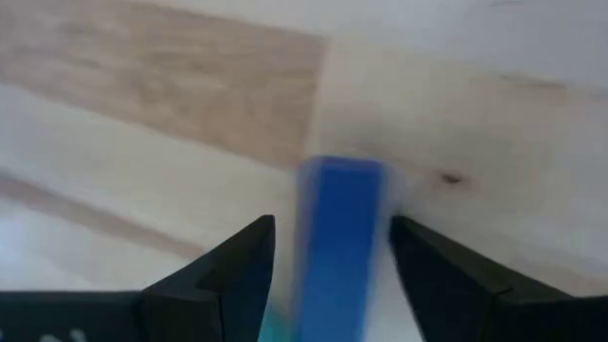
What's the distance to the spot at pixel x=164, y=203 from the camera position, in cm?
12.8 cm.

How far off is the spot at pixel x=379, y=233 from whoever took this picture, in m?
Close to 0.109 m.

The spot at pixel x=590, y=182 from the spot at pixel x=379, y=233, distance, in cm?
approx 6.2 cm

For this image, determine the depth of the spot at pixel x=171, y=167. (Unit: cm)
About 12.3 cm.

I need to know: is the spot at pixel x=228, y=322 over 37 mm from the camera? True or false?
true

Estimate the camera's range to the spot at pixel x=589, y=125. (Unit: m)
0.086 m or so.

